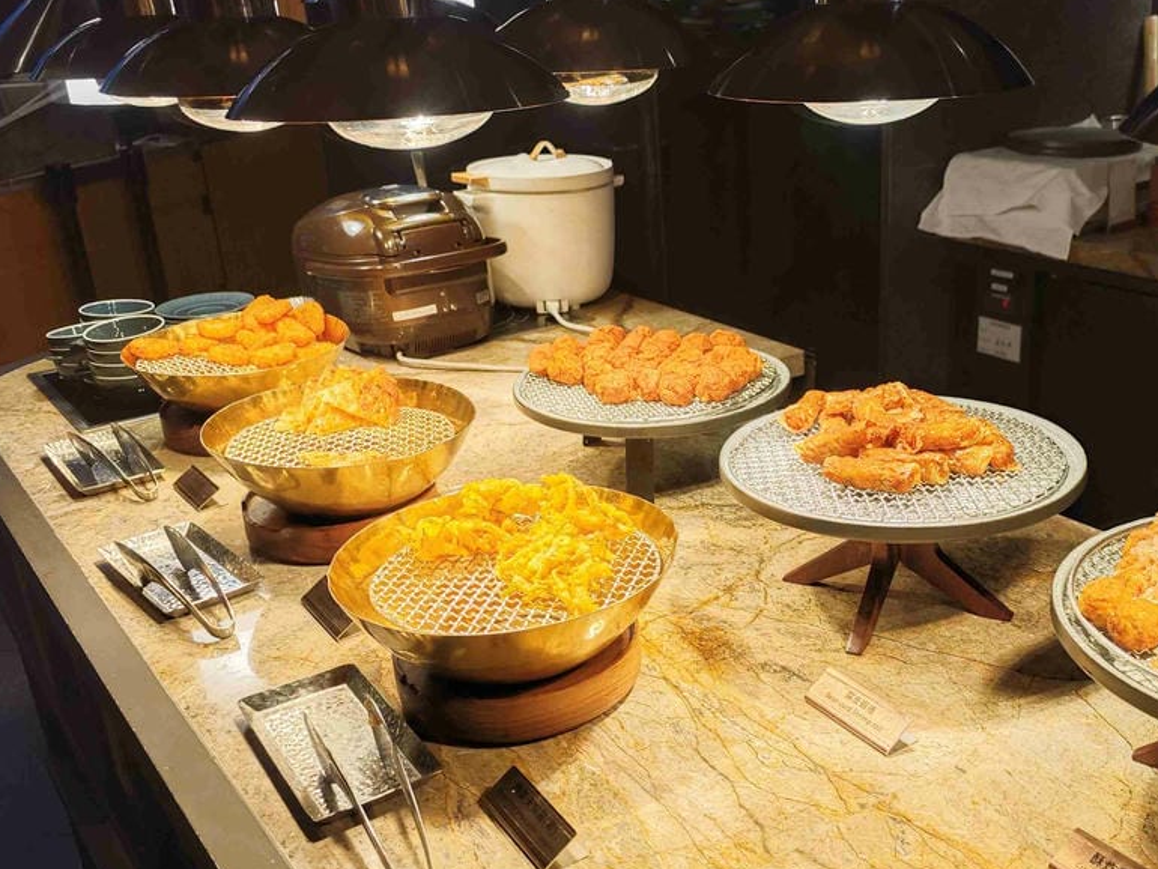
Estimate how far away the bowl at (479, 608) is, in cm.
106.3
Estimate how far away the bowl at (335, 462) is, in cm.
136.6
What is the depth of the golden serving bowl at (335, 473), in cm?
136.6
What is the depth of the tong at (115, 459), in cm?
144.2
